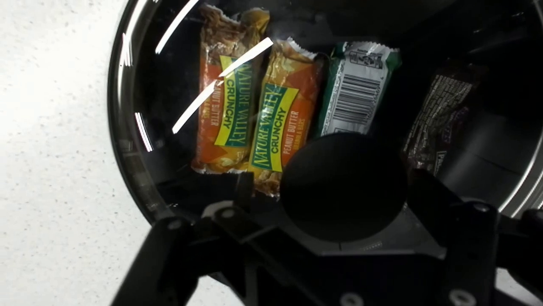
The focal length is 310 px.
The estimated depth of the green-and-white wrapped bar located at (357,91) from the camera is 202 millimetres.
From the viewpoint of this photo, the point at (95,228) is 314 millimetres away.
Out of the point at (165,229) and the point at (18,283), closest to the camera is the point at (165,229).
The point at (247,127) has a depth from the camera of 227 millimetres.
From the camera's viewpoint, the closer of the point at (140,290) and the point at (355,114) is the point at (140,290).
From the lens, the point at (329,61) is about 205 millimetres away.
